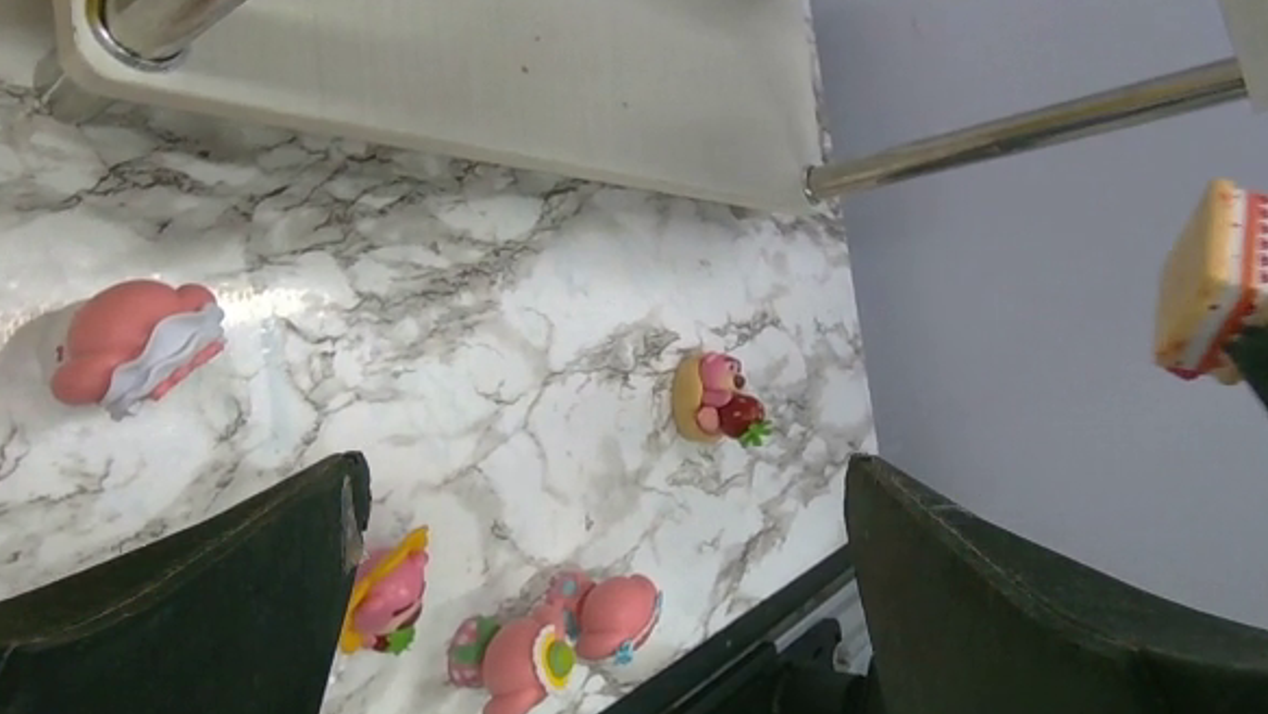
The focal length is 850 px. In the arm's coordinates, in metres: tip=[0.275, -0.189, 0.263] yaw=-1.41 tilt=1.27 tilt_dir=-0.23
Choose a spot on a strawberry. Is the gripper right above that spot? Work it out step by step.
Strawberry: at (742, 414)
Where the gripper would land: (87, 509)
Error right in the picture ≈ 0.362 m
Error up in the picture ≈ 0.070 m
Picture right, in the arm's axes = (cos(yaw), sin(yaw)) = (cos(-1.41), sin(-1.41)) = (0.160, -0.987)
Picture up, in the arm's axes = (-sin(yaw), cos(yaw)) = (0.987, 0.160)
Move = error right · picture right + error up · picture up = 0.362 · (0.160, -0.987) + 0.070 · (0.987, 0.160) = (0.127, -0.346) m
New position = tip + move = (0.275, -0.189) + (0.127, -0.346) = (0.402, -0.535) m
Distance to move = √(0.127² + (-0.346)²) = 0.369 m
Lined up (within 0.02 m)? 0.369 ≥ 0.02, so no
